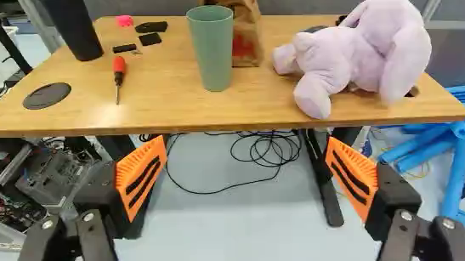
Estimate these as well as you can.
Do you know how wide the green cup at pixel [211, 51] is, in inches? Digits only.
3.0
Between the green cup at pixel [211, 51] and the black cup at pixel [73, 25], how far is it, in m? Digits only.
0.387
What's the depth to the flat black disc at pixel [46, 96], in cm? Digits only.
44.7
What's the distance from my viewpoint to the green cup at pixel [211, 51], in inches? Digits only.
15.5
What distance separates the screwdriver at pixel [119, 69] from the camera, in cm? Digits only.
49.6
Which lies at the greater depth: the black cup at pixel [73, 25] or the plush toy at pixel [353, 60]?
black cup
